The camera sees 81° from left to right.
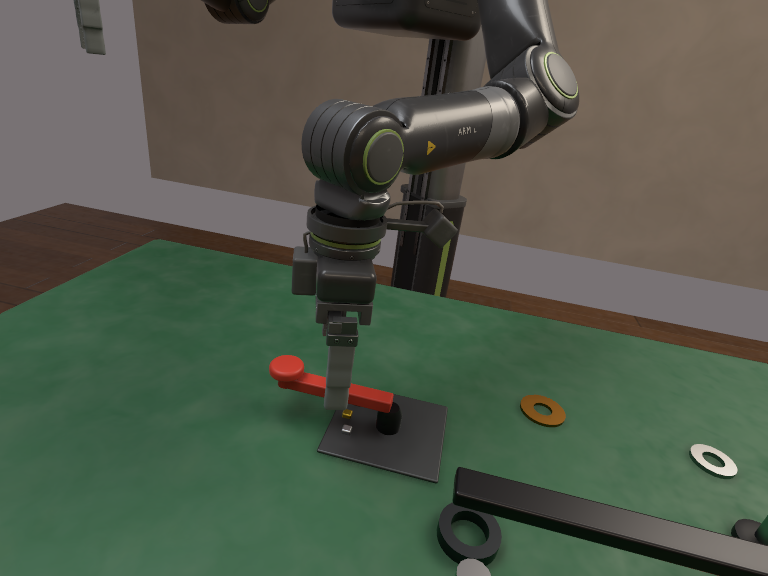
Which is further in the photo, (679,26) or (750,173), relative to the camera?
(750,173)

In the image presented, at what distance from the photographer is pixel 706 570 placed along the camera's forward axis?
0.736 feet

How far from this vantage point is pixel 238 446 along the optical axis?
1.430ft

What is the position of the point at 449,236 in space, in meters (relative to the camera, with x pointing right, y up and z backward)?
(0.060, 0.047, -0.412)

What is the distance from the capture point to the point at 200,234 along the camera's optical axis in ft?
10.175

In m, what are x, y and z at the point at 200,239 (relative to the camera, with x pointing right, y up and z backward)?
(-1.227, 0.324, -3.024)

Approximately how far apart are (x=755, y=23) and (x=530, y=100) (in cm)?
350.8

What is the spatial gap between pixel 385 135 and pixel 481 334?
0.417m

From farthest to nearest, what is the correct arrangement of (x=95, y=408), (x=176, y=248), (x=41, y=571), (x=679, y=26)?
(x=679, y=26) → (x=176, y=248) → (x=95, y=408) → (x=41, y=571)

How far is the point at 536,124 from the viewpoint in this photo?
48.6 cm

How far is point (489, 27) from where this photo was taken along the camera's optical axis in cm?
56.3

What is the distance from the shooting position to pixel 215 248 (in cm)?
292.3

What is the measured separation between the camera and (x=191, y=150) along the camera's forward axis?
3.976 meters

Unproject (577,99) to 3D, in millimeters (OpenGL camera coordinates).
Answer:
(224, 218, -523)

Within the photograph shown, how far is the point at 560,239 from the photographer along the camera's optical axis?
11.870 feet

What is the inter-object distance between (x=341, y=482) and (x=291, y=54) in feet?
12.135

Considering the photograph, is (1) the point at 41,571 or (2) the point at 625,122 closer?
(1) the point at 41,571

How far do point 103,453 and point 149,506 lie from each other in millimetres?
80

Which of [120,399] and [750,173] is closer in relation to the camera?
[120,399]

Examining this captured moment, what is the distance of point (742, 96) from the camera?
298.4 centimetres

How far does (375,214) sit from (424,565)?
280 mm

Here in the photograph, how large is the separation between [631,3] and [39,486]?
146.76 inches

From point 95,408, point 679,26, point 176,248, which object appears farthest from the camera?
point 679,26
